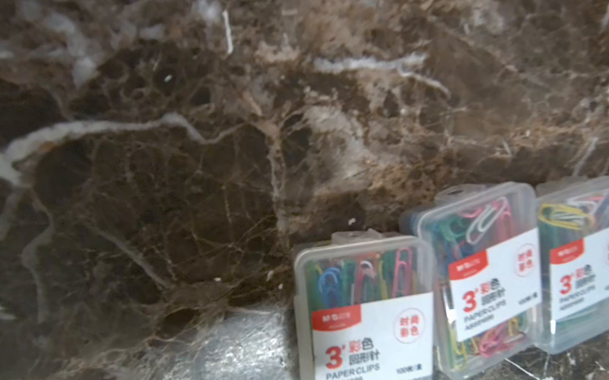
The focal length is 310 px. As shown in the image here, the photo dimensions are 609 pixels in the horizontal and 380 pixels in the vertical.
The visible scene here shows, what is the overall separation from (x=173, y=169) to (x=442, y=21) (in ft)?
0.394

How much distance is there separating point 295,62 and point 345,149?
0.118ft

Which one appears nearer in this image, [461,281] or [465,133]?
[461,281]

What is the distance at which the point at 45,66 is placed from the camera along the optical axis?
0.327 ft

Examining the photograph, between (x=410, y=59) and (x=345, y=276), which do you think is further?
(x=410, y=59)

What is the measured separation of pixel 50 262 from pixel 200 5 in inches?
3.75

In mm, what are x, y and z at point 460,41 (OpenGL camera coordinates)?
(66, 58, -138)

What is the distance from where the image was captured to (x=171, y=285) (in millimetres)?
113

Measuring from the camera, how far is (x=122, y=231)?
10.8 cm

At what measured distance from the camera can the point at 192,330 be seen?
11.6 centimetres

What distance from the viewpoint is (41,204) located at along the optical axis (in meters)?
0.101

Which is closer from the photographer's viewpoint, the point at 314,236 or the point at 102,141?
the point at 102,141

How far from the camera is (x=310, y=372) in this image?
105 millimetres

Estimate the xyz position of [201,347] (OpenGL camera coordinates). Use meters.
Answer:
(-0.041, -0.059, -0.117)

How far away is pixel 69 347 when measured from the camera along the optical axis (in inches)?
4.15

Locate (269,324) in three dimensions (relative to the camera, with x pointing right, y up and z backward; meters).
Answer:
(-0.014, -0.052, -0.124)

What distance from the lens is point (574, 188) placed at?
138 millimetres

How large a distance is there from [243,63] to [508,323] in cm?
14.3

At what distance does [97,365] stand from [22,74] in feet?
0.308

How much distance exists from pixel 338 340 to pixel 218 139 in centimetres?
8.0

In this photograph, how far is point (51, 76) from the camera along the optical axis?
100mm
